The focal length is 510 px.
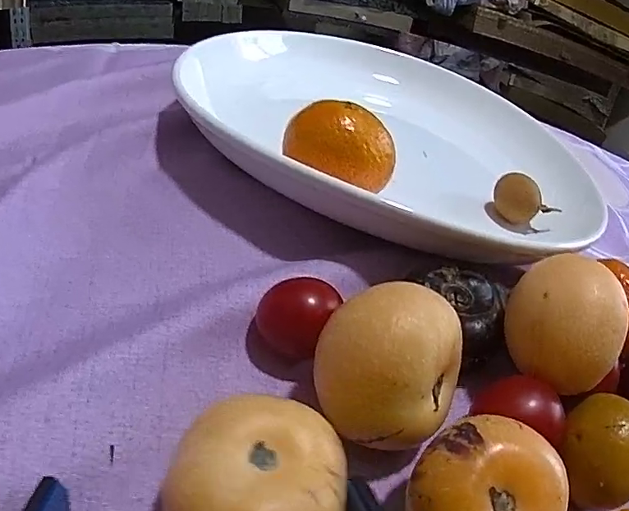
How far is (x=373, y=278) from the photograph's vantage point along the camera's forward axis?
0.677 feet

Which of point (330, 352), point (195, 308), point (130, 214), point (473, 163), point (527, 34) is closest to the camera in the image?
point (330, 352)

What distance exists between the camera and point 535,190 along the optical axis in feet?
0.808

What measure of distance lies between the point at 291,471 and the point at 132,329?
0.082 m

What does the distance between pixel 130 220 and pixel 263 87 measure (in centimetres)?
15.9

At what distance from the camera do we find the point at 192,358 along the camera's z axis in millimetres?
153

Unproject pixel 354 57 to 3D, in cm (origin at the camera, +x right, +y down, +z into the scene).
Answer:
(3.7, -15.6, 37.6)

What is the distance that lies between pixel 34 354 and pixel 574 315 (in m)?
0.170

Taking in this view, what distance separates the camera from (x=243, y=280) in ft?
0.614

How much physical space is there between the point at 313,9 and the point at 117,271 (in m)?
1.288

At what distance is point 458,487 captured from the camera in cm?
10.3

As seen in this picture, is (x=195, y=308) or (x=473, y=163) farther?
(x=473, y=163)

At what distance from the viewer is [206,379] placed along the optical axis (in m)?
0.149

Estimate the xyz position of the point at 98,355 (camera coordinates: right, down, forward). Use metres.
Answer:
(-0.067, 0.030, 0.145)

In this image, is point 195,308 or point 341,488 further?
point 195,308

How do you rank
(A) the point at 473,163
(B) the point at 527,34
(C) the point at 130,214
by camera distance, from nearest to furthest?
1. (C) the point at 130,214
2. (A) the point at 473,163
3. (B) the point at 527,34

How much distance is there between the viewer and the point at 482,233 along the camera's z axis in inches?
7.25

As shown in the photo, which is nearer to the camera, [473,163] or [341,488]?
[341,488]

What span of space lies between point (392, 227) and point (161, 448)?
11.4 centimetres

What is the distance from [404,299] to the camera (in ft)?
0.430

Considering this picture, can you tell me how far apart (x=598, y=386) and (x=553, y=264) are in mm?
46

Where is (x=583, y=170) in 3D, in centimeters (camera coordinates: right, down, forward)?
(17.8, -6.2, 29.7)

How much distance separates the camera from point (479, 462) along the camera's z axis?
0.350 feet
